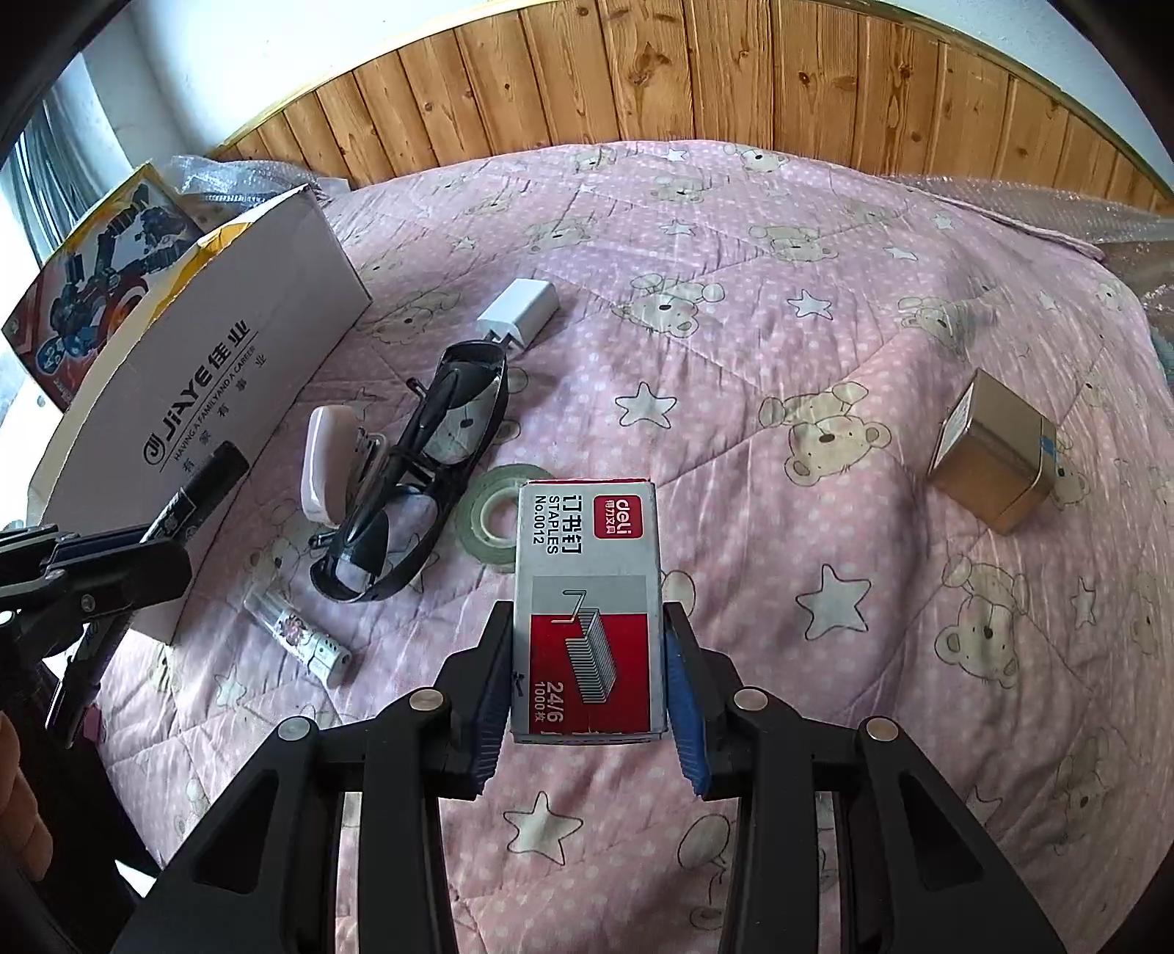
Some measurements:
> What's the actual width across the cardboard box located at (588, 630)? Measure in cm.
3.6 centimetres
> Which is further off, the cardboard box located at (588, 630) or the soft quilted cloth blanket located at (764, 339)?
the soft quilted cloth blanket
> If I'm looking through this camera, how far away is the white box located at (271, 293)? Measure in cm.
21.9 centimetres
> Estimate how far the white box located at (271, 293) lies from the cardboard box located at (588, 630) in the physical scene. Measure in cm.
28.6 centimetres
